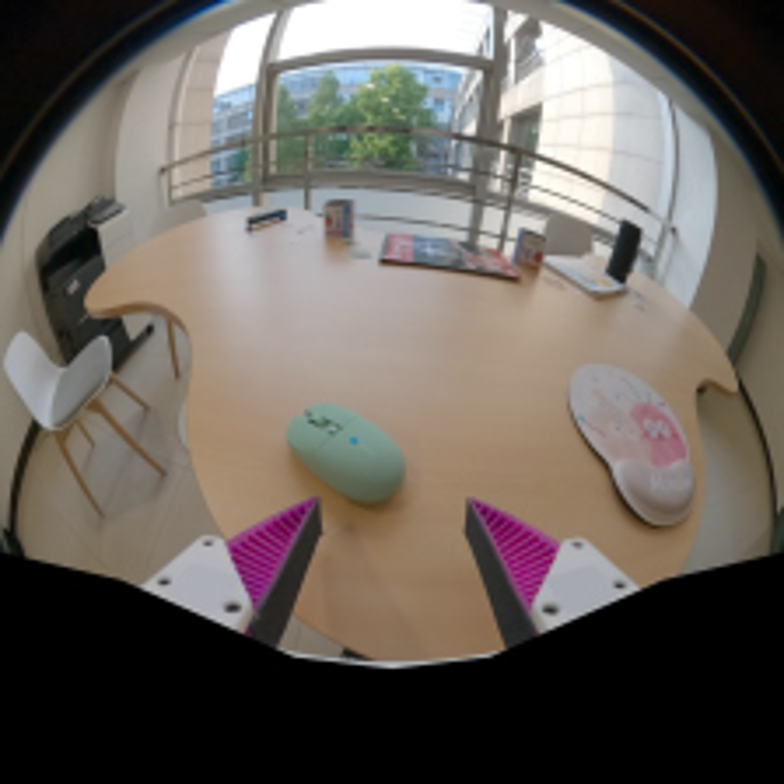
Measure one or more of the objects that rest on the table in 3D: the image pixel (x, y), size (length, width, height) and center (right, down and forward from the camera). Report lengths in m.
green computer mouse: [355, 456]; [0.093, 0.049, 0.034]; [-0.035, 0.047, 0.225] m

